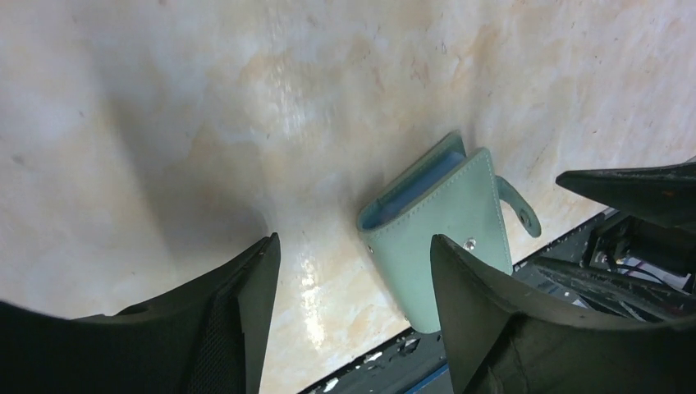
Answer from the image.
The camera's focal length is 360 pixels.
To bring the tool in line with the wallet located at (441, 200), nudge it right.
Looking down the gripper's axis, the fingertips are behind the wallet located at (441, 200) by 2.8 centimeters.
